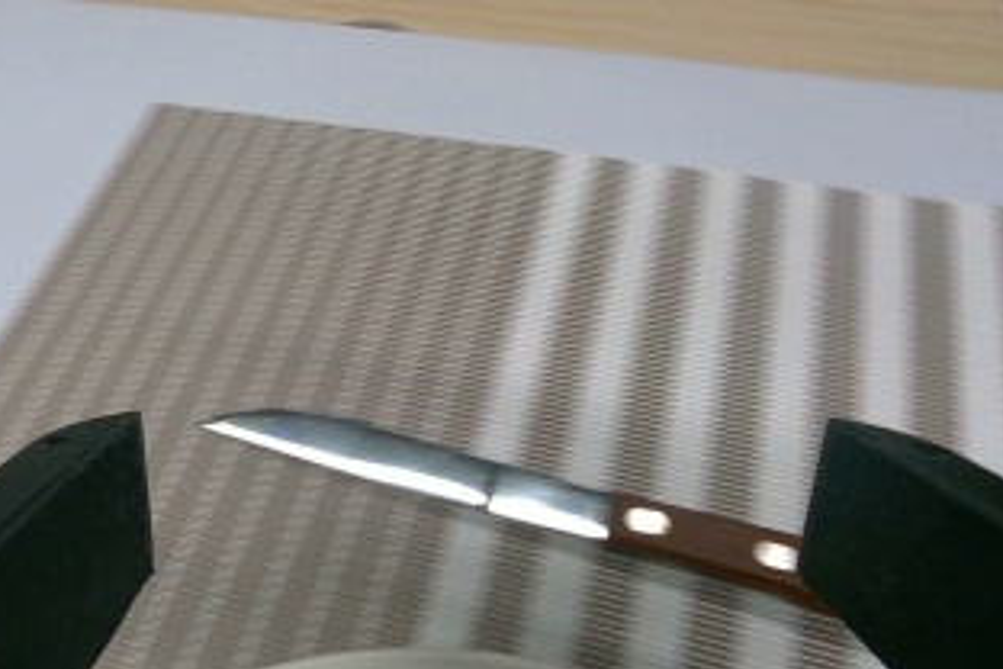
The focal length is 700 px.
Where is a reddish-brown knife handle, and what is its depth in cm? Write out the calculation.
Location: (715, 545)
Opposite edges: (716, 577), (733, 521)
Span in the image = √((733 - 716)² + (577 - 521)²) = 59 px
True span ≈ 1.3 cm
Distance = focal length · true span / span in the image = 700 · 1.3 / 59 = 15.4 cm
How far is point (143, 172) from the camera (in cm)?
23.6
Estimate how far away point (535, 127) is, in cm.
22.4
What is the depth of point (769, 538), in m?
0.15
